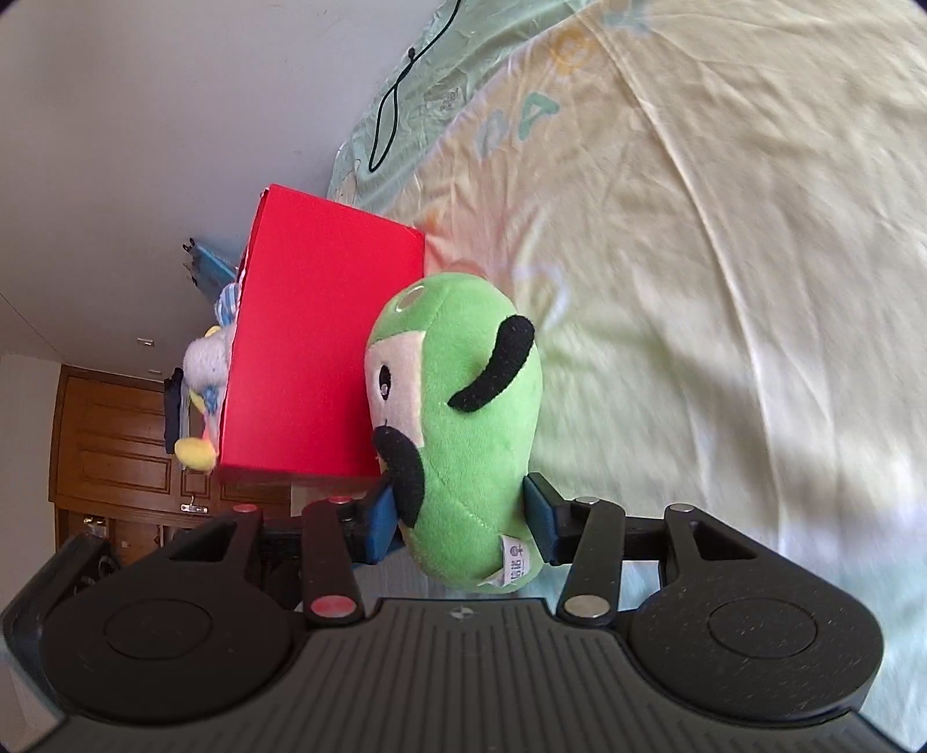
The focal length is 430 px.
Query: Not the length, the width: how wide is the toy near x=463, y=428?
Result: about 2.0 inches
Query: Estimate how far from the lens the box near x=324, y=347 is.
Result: about 10.1 inches
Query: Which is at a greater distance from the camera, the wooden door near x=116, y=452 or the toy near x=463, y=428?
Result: the wooden door
